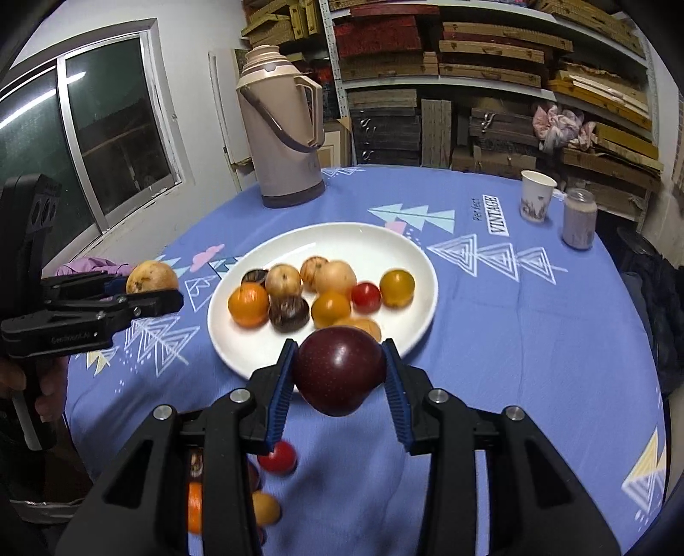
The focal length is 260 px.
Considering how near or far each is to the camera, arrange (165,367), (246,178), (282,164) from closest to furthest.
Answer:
(165,367), (282,164), (246,178)

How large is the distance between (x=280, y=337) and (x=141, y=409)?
19.3cm

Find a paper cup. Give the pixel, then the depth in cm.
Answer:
(537,196), 34.6 cm

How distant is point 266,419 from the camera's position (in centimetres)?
6.7

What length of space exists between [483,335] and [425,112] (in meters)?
1.322

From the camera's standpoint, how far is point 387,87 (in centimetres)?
110.3

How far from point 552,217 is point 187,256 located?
73.5 cm

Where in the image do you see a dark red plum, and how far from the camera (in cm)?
[340, 370], 9.4 cm

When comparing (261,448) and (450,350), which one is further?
(450,350)

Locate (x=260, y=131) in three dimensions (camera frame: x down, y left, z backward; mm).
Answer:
(-311, 161, -464)

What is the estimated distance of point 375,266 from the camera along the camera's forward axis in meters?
0.331

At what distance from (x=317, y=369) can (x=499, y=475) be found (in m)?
0.074

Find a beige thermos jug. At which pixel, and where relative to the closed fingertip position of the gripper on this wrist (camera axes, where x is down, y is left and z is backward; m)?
(284, 128), offset (-0.346, 0.109, -0.332)

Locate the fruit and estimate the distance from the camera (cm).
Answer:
[151,277], 15.4 cm

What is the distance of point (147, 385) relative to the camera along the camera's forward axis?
0.236 meters

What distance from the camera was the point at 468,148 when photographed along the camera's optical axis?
1.268 m

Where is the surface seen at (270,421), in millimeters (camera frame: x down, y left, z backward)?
(41, 20, -68)

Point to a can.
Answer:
(580,219)

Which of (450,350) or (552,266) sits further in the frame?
(552,266)

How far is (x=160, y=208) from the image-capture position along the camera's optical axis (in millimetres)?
1138

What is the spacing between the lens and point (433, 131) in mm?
1161

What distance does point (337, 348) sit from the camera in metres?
0.099
